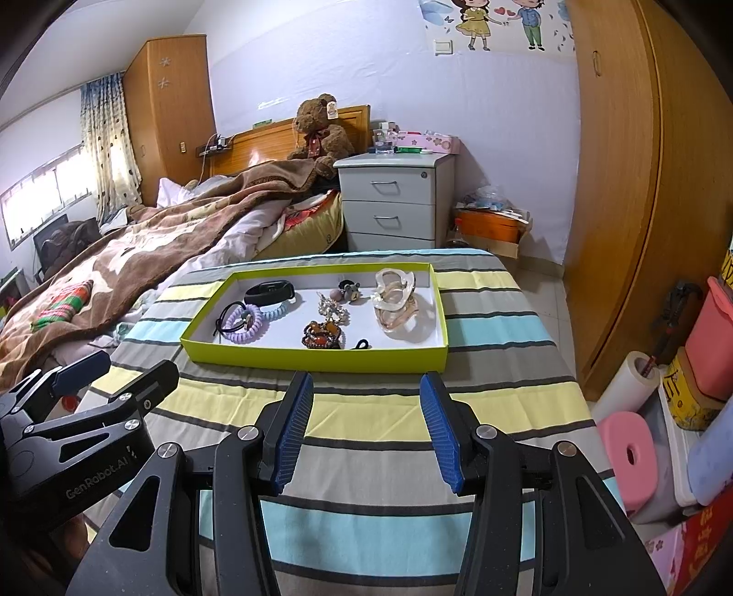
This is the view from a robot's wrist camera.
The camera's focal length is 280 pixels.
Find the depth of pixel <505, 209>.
~44.9 inches

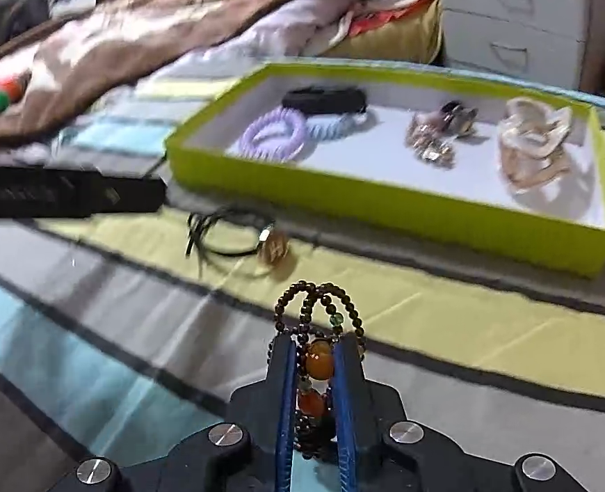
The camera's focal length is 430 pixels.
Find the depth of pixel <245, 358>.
~7.2 inches

